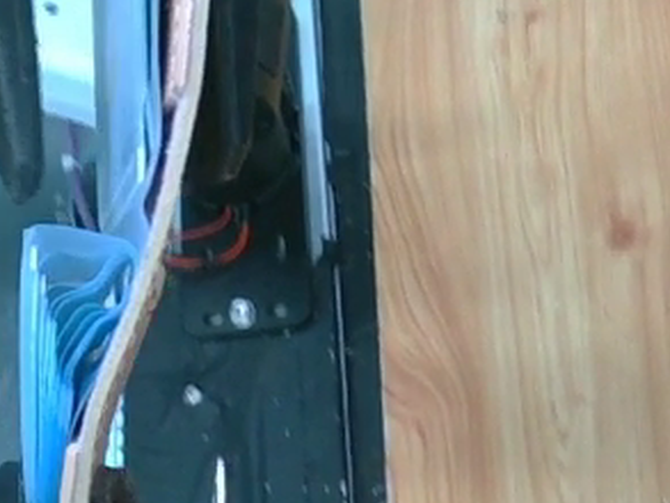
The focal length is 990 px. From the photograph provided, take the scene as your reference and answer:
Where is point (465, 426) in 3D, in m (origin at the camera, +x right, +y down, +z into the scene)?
(0.059, 0.083, 0.484)

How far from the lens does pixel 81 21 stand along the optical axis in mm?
424

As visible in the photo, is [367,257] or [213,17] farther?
[367,257]

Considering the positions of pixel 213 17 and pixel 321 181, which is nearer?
pixel 213 17

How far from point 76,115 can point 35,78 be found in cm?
29.4

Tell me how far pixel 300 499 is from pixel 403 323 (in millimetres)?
102

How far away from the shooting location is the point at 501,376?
1.610 ft

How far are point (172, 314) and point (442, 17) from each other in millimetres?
217

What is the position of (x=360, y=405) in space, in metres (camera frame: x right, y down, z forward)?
(0.011, 0.077, 0.499)

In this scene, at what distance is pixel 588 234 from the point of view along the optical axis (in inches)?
20.09

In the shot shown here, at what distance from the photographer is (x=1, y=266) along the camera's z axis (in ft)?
1.873

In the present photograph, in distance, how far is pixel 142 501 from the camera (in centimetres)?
49.3

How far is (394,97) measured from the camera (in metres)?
0.561

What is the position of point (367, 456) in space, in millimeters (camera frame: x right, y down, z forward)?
(14, 100, 489)

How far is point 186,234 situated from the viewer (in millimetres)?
542

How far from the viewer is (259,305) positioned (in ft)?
1.712

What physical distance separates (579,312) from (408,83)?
0.156 meters

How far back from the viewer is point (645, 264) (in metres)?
0.499

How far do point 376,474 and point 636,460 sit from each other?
113 millimetres

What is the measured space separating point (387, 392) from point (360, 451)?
0.032 meters
